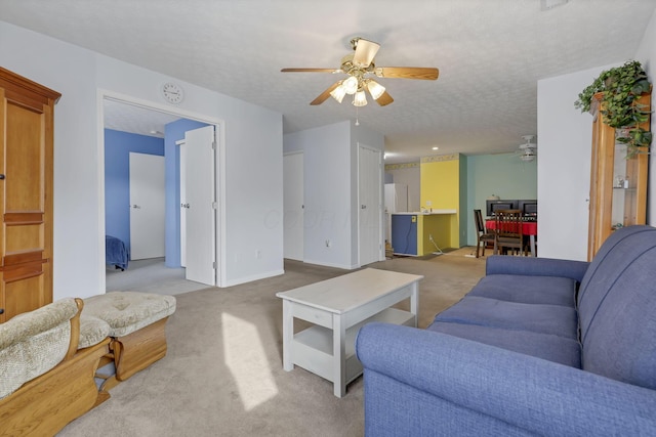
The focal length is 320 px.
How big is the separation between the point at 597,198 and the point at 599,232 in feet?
0.89

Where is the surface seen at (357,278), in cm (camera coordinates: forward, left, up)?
(233, -21, -44)

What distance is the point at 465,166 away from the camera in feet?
27.2

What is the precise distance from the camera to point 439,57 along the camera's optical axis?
286cm

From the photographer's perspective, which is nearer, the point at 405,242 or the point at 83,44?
the point at 83,44

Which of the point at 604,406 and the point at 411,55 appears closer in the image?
the point at 604,406

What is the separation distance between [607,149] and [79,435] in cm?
357

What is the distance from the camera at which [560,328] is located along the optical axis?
134cm

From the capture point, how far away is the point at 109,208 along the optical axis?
573 centimetres

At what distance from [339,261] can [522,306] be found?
3633mm

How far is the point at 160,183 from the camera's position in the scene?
6.34 m

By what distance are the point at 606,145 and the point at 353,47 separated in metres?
2.06

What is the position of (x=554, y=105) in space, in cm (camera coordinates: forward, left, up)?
(329, -234, 117)

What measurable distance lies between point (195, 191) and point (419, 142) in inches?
178

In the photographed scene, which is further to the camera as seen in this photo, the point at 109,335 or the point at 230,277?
the point at 230,277

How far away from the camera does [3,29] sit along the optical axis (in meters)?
2.31

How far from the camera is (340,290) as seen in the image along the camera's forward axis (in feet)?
6.60

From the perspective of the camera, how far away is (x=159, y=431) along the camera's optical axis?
138cm

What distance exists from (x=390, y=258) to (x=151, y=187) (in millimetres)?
4842

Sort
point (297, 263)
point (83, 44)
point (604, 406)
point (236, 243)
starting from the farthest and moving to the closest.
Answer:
point (297, 263) > point (236, 243) > point (83, 44) > point (604, 406)

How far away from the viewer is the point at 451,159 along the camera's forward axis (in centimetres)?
788

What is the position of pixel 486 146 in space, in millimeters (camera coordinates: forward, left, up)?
(6996, -3480, 1577)

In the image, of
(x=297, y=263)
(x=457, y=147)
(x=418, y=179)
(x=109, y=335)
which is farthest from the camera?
(x=418, y=179)
